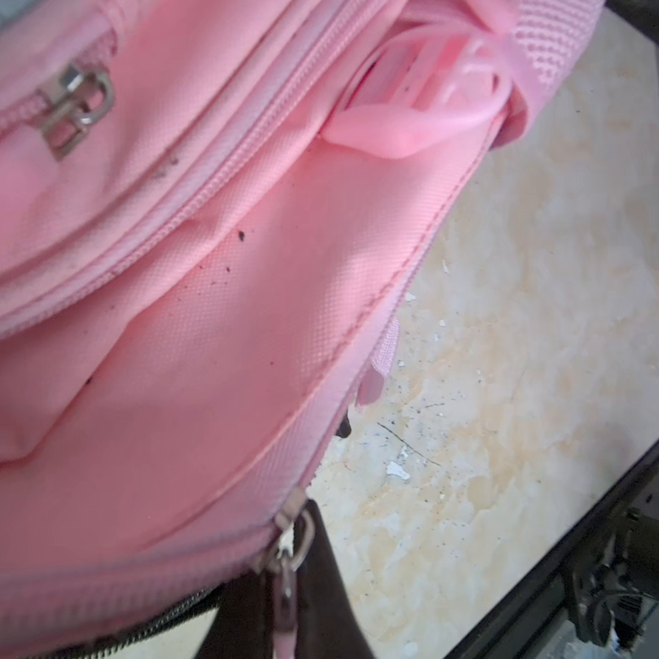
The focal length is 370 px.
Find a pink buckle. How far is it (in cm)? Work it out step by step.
Position in the image: (429, 88)
Edges: (391, 39), (435, 143)
Apparent size = sqrt((435 - 391)^2 + (143 - 39)^2) = 113 px
Actual size: about 2.7 cm
Distance = focal length * actual size / apparent size = 370 * 2.7 / 113 = 8.8 cm
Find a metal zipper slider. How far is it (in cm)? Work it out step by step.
Position in the image: (71, 90)
Edges: (41, 133), (105, 68)
Apparent size = sqrt((105 - 41)^2 + (133 - 68)^2) = 91 px
Actual size: about 1.8 cm
Distance = focal length * actual size / apparent size = 370 * 1.8 / 91 = 7.3 cm
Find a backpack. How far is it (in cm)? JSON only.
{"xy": [96, 216], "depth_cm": 8.0}
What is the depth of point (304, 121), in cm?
9.3
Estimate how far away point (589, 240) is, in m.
0.35
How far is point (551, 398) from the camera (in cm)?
31.5
